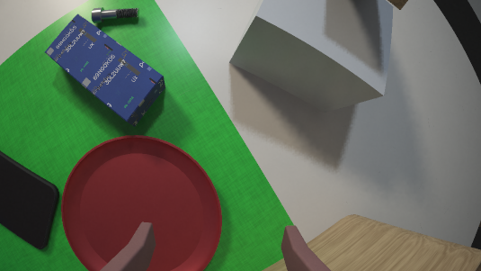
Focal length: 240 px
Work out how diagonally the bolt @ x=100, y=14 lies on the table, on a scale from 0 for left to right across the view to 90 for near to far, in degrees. 1 deg
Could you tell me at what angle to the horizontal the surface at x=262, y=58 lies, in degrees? 90 deg
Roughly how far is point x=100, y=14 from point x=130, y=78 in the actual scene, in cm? 8.7 cm
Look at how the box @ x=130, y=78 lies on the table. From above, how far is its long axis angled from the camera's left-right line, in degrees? 36 deg
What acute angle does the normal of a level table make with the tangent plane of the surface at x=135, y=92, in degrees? 90 deg
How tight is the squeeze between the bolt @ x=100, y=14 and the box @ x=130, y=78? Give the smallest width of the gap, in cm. 0.7 cm
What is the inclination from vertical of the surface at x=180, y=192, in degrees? 90 deg
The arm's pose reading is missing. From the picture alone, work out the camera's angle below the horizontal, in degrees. 75 deg
